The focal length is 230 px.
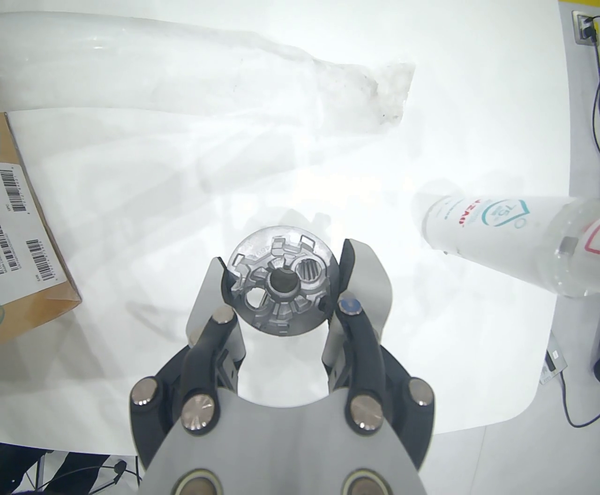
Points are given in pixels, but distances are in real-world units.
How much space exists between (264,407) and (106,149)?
205mm

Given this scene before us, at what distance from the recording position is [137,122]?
0.156 metres

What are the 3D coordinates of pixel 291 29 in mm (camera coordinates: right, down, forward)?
(-1, -147, 137)

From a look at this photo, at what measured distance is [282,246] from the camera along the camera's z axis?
0.353 ft

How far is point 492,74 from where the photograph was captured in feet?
0.455

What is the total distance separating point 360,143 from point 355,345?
13.8 cm

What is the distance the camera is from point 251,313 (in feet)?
0.361

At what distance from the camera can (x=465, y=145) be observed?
0.500ft

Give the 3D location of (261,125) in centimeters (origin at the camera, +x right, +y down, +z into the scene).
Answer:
(-2.2, -8.8, 15.5)

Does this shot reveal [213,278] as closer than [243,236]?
Yes

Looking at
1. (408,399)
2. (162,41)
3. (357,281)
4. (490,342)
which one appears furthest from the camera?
(490,342)

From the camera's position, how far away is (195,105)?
152mm

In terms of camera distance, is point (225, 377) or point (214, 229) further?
point (214, 229)

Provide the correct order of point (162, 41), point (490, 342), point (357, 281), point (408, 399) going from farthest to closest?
point (490, 342) → point (162, 41) → point (357, 281) → point (408, 399)

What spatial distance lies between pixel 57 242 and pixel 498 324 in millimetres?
385

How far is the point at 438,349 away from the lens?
19.6 centimetres

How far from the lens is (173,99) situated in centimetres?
15.2

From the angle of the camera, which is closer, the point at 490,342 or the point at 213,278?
the point at 213,278

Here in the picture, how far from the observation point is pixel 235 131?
156mm

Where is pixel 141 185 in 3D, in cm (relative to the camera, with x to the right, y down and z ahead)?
(-11.5, -5.0, 16.8)

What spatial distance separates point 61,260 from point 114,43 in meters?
0.178

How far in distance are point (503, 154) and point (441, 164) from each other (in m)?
0.048

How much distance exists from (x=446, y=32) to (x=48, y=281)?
35.3 centimetres
